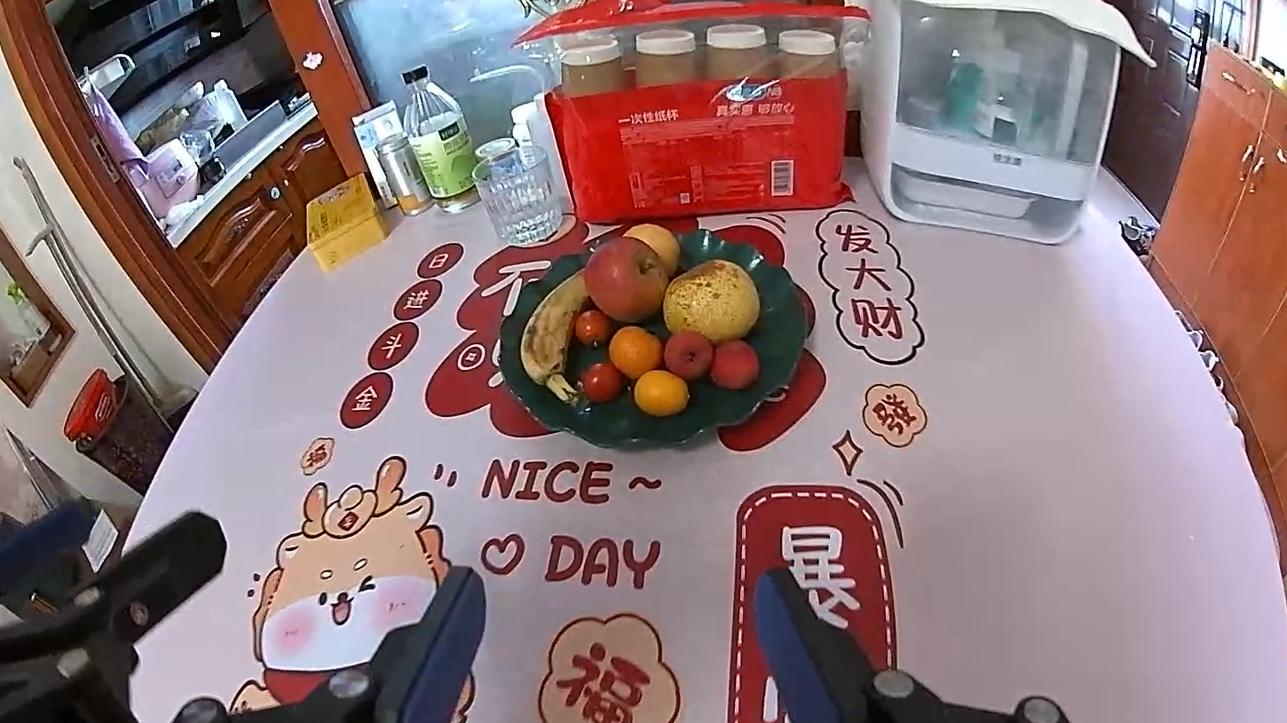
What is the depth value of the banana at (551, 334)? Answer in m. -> 0.391 meters.
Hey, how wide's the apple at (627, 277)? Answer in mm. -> 60 millimeters.
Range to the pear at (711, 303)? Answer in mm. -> 355 millimeters.
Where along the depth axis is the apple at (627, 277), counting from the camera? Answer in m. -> 0.377 meters.
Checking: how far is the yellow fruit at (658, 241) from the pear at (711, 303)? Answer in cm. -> 10.0 centimeters.
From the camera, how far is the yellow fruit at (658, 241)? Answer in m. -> 0.421 meters.
